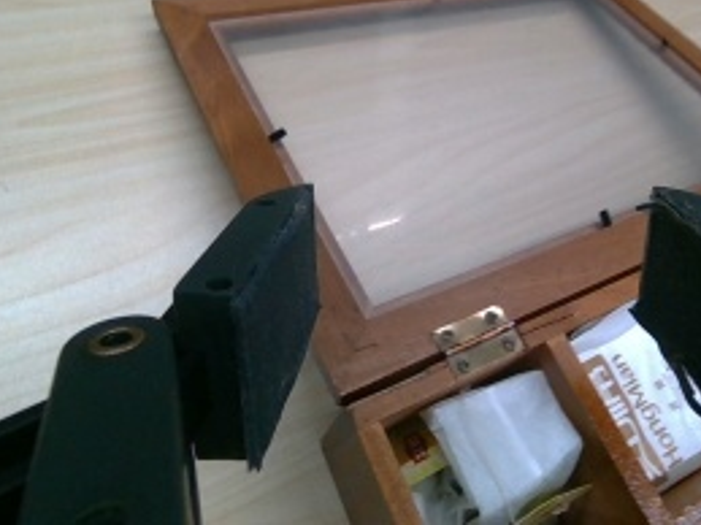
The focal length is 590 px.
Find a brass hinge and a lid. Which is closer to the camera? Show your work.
Brass hinge: at (477, 342), depth ≈ 16.9 cm
Lid: at (483, 101), depth ≈ 29.6 cm
Compare the depths: 16.9 < 29.6
Closer: brass hinge
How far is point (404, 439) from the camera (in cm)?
16.6
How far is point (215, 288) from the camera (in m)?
0.074
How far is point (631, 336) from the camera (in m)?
0.202
